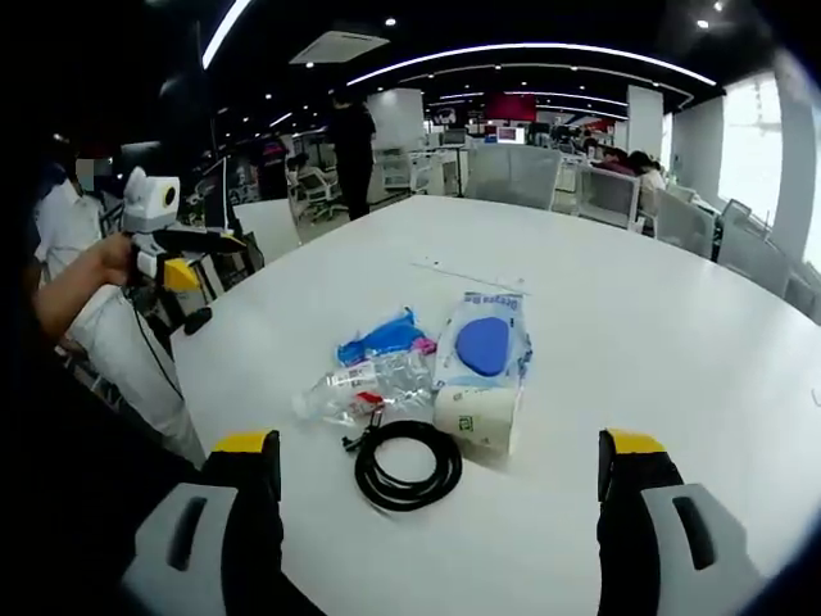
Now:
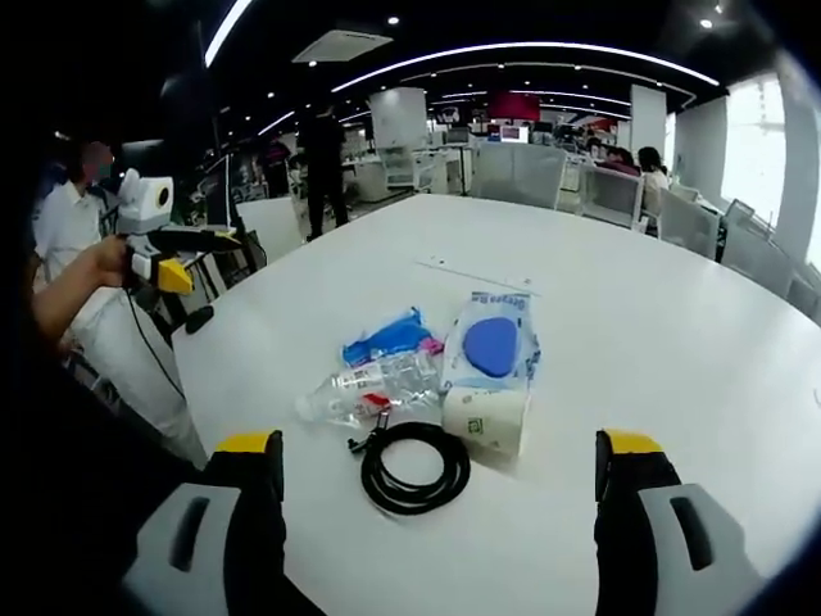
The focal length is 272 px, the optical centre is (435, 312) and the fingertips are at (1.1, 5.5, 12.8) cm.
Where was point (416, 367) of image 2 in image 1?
[408, 366]
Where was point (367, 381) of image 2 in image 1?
[361, 380]
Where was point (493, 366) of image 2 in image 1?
[485, 365]
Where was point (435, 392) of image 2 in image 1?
[428, 390]
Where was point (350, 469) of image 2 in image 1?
[345, 466]
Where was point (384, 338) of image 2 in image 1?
[378, 338]
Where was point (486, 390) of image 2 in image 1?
[477, 388]
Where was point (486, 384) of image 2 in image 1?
[478, 382]
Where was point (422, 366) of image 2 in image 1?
[414, 365]
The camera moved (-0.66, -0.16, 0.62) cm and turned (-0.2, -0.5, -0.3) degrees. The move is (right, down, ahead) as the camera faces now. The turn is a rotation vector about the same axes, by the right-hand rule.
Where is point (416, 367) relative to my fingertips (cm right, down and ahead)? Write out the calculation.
Same point in image 1: (408, 366)
Lens distortion: small
Corrected for the turn = (408, 366) rotated by (0.2, 0.5, 0.3) degrees = (410, 365)
Shift in x = 410 - 416 = -6 px, too small to triangulate
Depth ≈ 31.4 cm
Right of the camera ≈ -2.3 cm
Down from the camera ≈ 6.5 cm
From the fingertips = (right, down, depth) - fingertips = (-2.3, 6.5, 31.4) - (1.1, 5.5, 12.8) = (-3.4, 1.0, 18.6) cm
Would closing now pinch that exact spot? no
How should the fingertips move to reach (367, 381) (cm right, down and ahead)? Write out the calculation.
Same point in image 1: (361, 380)
Lens distortion: small
Corrected for the turn = (361, 380) rotated by (0.2, 0.5, 0.3) degrees = (363, 378)
Shift in x = 363 - 367 = -4 px, too small to triangulate
Depth ≈ 29.5 cm
Right of the camera ≈ -7.7 cm
Down from the camera ≈ 7.9 cm
From the fingertips = (right, down, depth) - fingertips = (-7.7, 7.9, 29.5) - (1.1, 5.5, 12.8) = (-8.8, 2.4, 16.7) cm
Would closing now pinch that exact spot? no
